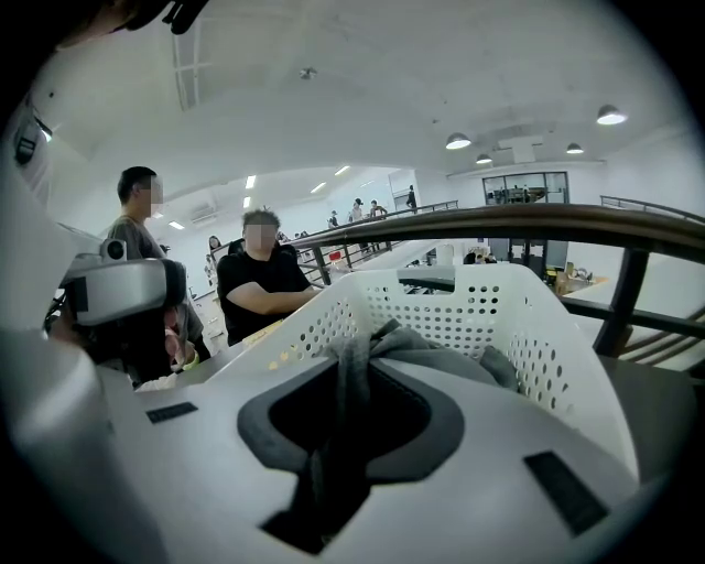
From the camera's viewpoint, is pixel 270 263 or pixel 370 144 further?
pixel 370 144

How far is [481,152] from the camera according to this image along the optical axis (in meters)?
3.556

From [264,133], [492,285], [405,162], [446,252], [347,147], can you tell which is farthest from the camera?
[446,252]

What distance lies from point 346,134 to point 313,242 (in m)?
2.756

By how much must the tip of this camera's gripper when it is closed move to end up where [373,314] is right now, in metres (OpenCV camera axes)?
(0.036, 0.004, 0.143)

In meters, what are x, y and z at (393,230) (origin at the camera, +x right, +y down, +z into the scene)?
(0.137, -0.164, 0.560)

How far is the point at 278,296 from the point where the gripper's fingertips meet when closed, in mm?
701

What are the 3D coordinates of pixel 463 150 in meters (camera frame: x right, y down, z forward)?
(3.274, -3.849, 3.727)

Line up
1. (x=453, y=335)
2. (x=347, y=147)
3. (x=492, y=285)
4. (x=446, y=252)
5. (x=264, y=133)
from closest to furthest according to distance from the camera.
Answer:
(x=492, y=285) < (x=453, y=335) < (x=264, y=133) < (x=347, y=147) < (x=446, y=252)

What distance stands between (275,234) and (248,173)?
1.895 metres

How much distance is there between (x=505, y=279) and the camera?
0.524 feet

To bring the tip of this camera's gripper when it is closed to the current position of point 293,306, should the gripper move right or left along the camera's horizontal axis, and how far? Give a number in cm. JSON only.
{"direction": "left", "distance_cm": 27.9}

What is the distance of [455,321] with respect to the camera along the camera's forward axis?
207 mm

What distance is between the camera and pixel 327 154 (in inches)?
97.34

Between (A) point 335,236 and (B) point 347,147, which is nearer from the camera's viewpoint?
(A) point 335,236

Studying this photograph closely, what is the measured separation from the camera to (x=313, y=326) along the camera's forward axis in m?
0.202

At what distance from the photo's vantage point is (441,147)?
371.9 centimetres

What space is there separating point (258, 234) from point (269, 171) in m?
1.987

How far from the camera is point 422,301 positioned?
0.225 metres

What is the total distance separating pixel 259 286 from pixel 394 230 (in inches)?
25.18

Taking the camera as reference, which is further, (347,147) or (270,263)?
(347,147)

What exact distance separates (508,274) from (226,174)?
2812mm

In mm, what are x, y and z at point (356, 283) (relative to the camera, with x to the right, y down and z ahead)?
(2, 10, 258)

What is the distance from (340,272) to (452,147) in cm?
375.8

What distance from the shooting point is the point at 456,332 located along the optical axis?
211mm

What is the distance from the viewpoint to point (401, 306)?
0.239 meters

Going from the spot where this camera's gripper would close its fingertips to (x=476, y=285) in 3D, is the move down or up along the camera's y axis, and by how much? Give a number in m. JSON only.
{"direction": "up", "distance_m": 0.043}
